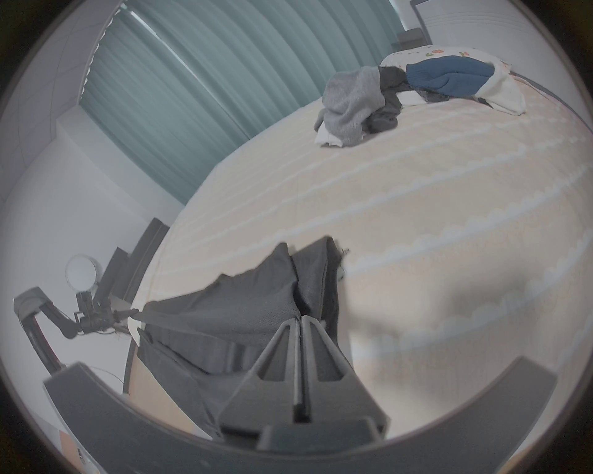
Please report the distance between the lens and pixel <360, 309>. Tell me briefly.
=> Somewhere near 12.6 cm.
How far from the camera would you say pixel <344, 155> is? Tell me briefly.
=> Maybe 27.3 cm.
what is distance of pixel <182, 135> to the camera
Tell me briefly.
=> It's roughly 135.1 cm from the lens.
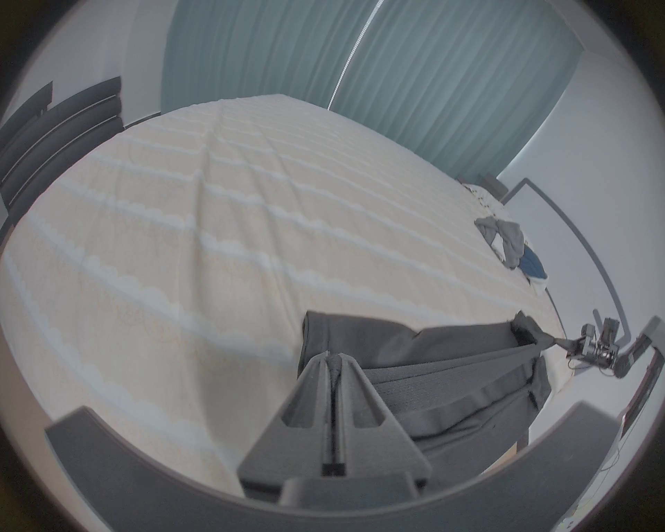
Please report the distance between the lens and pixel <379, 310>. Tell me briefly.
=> Somewhere near 17.9 cm.
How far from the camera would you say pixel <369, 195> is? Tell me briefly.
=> Maybe 32.1 cm.
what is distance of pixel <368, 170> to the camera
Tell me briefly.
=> It's roughly 40.2 cm from the lens.
